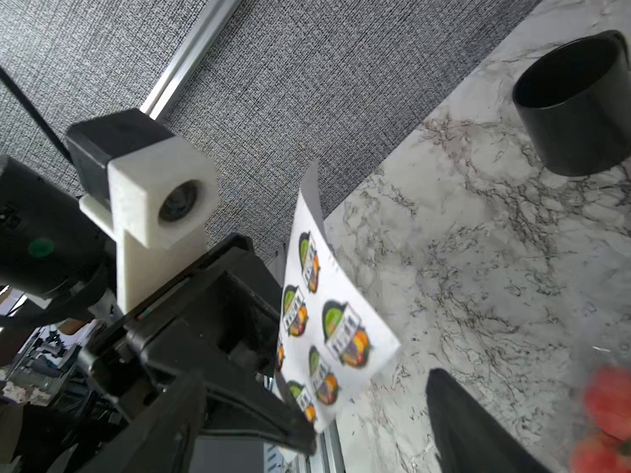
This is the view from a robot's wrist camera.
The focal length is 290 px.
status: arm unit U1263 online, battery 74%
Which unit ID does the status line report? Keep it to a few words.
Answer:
Unit U1263
Quick one: how much further out is the spot at pixel [367, 42] than the spot at pixel [453, 314]? Tell me briefly.
Answer:
Depth difference is 8.7 inches.
The spot at pixel [154, 45] vs the spot @ [625, 414], which is nearer the lens? Tell me briefly.
Answer:
The spot @ [625, 414] is the nearer one.
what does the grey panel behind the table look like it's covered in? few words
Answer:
Woven grey fabric
Find the depth of the sheet @ [329, 331]. Tell me briefly.
Answer:
It's about 3.6 inches away.
What's the distance between the spot @ [625, 414] and the sheet @ [329, 331]? Tell me briefly.
Answer:
8.7 inches or so.
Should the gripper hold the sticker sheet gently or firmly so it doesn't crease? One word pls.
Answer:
Gently
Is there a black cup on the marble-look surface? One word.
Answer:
Yes
